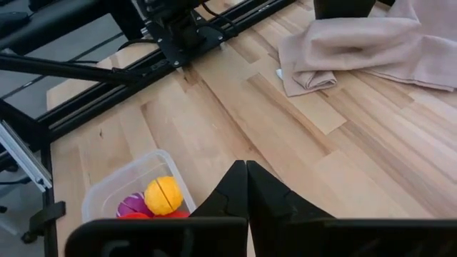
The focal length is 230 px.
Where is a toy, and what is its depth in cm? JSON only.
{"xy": [162, 193], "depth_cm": 27.0}
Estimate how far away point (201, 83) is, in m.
0.466
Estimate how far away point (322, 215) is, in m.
0.061
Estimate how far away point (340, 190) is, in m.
0.297
